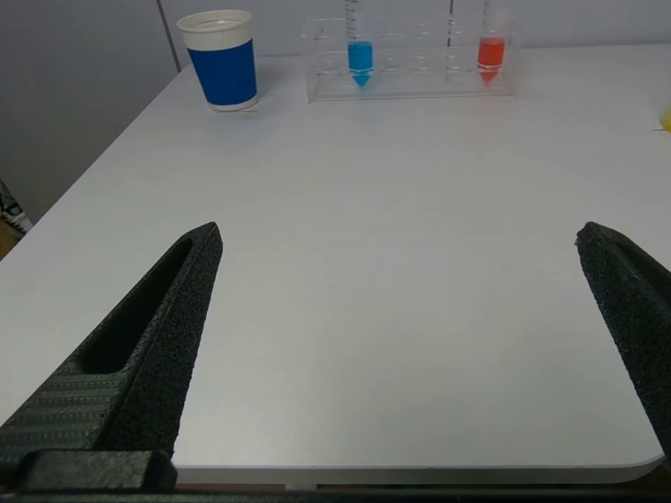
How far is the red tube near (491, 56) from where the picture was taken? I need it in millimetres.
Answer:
497 mm
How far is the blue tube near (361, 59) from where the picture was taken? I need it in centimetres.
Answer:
51.3 cm
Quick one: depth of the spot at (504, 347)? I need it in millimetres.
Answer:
249 mm
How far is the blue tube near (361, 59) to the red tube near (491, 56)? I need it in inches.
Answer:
5.8 in
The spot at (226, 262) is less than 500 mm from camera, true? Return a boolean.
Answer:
true
